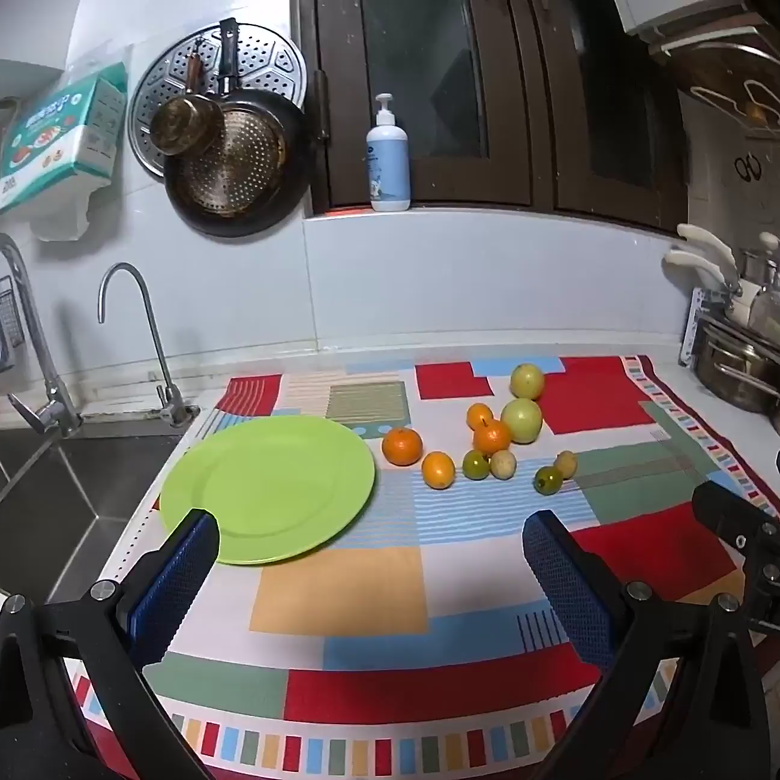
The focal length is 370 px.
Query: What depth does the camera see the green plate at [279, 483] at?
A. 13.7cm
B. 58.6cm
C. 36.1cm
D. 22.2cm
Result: C
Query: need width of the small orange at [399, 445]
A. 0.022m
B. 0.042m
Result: B
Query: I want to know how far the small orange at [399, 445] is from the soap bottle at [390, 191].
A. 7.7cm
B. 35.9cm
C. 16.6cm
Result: B
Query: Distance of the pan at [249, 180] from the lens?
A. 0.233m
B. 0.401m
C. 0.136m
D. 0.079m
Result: B
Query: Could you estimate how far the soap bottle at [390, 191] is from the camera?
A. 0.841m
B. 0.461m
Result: B
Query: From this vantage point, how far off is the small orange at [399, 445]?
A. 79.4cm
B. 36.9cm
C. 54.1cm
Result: B
